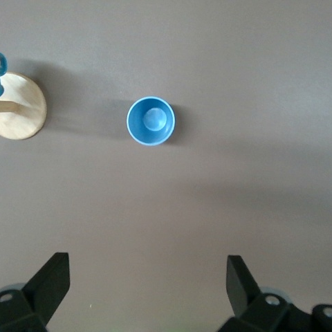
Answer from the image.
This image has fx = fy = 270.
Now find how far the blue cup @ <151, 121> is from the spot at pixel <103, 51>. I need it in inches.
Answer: About 6.3 inches.
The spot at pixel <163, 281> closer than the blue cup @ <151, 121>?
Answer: no
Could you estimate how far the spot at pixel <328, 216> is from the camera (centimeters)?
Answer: The depth is 57.6 centimeters.
